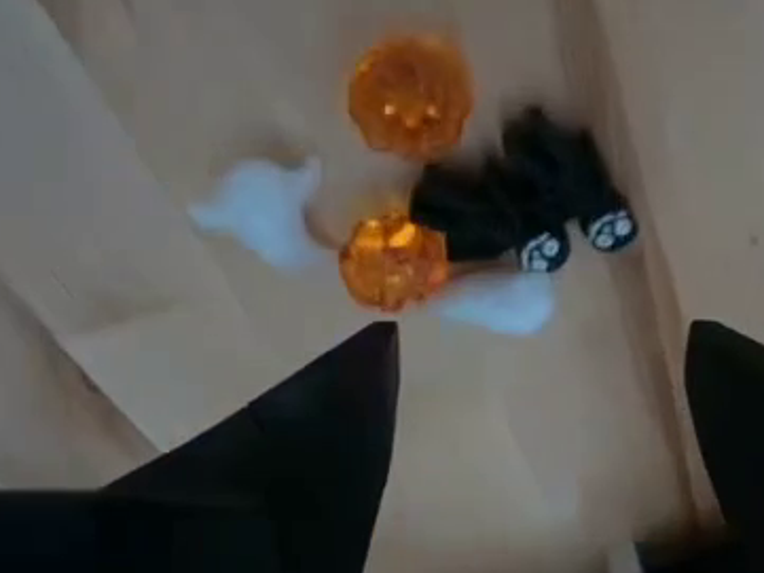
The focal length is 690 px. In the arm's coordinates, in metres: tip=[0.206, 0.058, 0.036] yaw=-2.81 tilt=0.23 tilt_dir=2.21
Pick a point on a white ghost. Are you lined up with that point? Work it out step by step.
White ghost: pixel (255, 206)
Going straight down, the gripper lands at: (521, 222)
Offset right in the picture ≈ -0.053 m
Offset up in the picture ≈ 0.003 m
Picture right, in the arm's axes = (cos(yaw), sin(yaw)) = (cos(-2.81), sin(-2.81)) = (-0.946, -0.326)
Picture up, in the arm's axes = (-sin(yaw), cos(yaw)) = (0.326, -0.946)
Move = offset right * picture right + offset up * picture up = -0.053 * (-0.946, -0.326) + 0.003 * (0.326, -0.946) = (0.051, 0.014) m
Target = tip + move = (0.206, 0.058) + (0.051, 0.014) = (0.257, 0.072) m
Distance to move = sqrt(0.051^2 + 0.014^2) = 0.053 m
Lined up (within 0.02 m)? 0.053 >= 0.02, so no
